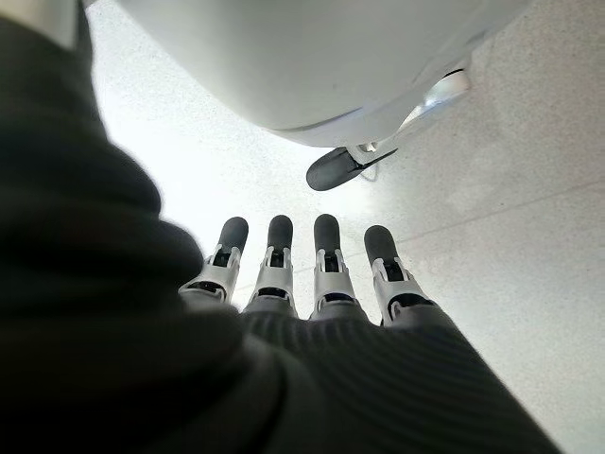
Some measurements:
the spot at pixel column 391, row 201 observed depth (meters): 0.532
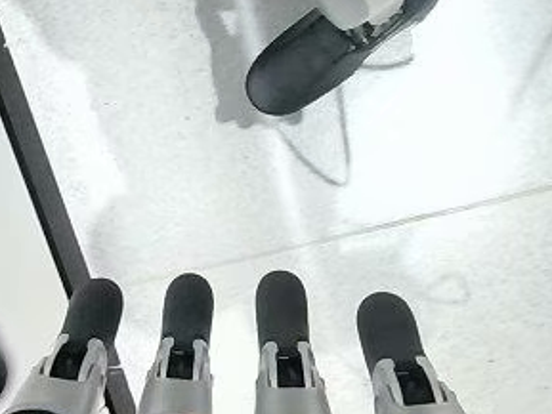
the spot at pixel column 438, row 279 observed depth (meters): 0.569
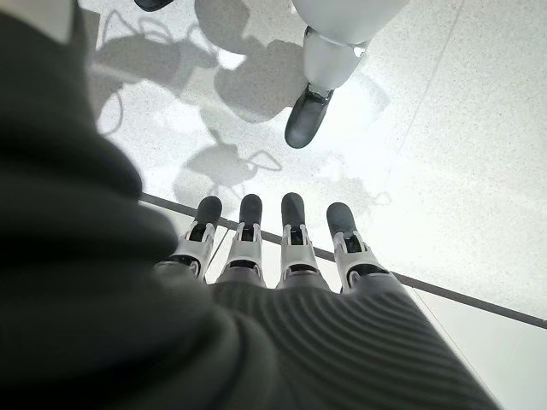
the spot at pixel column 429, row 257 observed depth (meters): 0.580
